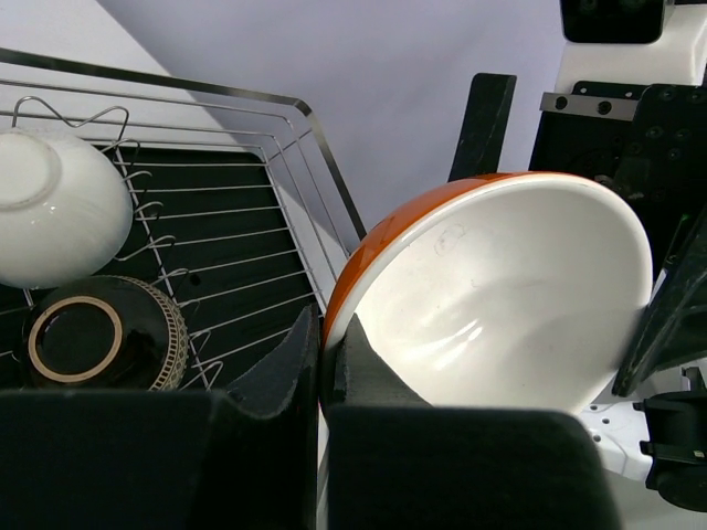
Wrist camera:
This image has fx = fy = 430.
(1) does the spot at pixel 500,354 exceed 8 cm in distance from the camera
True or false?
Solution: true
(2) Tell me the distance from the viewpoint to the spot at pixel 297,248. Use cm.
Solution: 55.1
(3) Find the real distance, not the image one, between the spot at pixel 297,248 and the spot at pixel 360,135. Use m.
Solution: 0.193
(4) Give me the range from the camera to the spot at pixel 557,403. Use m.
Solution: 0.163
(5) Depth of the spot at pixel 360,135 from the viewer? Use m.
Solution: 0.613
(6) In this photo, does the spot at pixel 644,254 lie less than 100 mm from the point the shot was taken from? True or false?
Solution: false
